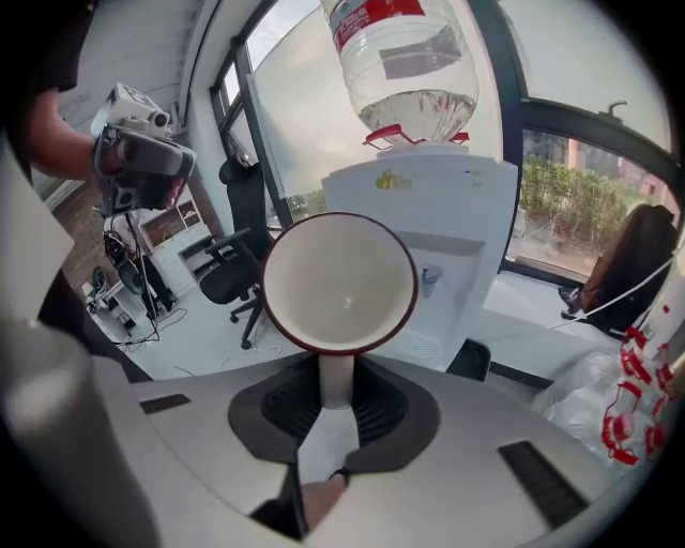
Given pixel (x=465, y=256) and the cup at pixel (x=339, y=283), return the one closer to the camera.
the cup at pixel (x=339, y=283)
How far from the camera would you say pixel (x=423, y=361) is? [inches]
approx. 14.4 in
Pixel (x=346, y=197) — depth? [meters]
approx. 0.264 m
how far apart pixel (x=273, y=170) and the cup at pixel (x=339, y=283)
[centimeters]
approx. 169.5 cm
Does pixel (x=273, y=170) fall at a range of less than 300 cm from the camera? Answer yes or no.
yes
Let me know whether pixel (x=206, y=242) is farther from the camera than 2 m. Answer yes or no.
no
